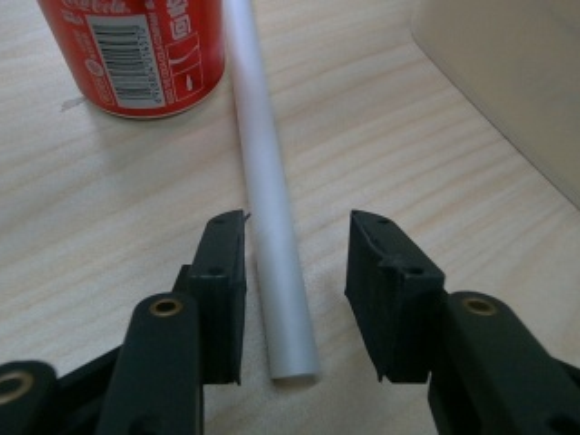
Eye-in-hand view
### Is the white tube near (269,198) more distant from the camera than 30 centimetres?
No.

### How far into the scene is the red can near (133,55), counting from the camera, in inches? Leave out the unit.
4.4

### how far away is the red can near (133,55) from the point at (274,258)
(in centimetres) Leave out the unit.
7.2

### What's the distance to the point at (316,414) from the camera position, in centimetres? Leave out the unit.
10.0

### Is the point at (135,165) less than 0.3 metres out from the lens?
Yes.

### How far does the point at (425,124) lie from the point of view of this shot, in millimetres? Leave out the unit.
153

